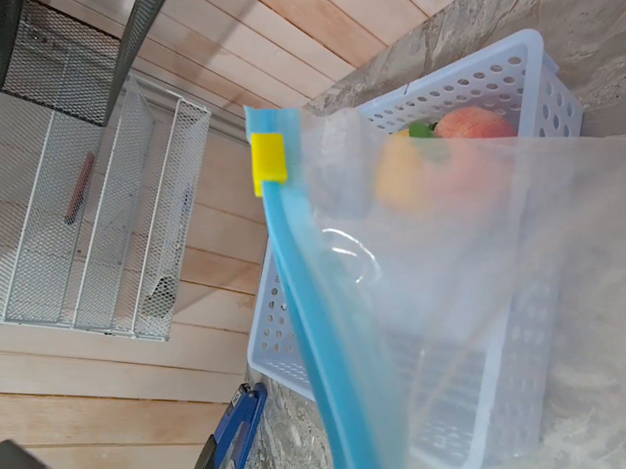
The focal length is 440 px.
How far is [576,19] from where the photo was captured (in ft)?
1.076

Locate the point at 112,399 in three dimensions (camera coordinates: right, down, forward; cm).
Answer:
(-29.8, 23.8, 70.3)

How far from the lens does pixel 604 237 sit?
0.859ft

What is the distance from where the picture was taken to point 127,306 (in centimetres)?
68.5

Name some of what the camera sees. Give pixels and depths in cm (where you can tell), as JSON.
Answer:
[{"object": "pale blue basket", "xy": [496, 93], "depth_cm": 33.3}, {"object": "yellow slider", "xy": [268, 165]}]

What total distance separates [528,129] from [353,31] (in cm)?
37.5

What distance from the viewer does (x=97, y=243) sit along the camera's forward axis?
674 millimetres

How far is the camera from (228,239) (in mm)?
809

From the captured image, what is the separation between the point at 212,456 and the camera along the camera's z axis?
24.78 inches

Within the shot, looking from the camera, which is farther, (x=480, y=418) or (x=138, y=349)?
(x=138, y=349)

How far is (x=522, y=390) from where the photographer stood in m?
0.256

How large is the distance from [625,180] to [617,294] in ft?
0.232

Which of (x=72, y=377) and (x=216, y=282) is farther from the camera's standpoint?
(x=216, y=282)

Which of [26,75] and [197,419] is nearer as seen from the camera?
[26,75]

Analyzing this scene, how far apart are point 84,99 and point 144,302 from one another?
259mm

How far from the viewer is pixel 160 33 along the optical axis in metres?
0.672

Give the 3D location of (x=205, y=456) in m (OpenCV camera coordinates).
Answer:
(-0.150, 0.300, 0.634)

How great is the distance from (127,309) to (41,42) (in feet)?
1.085
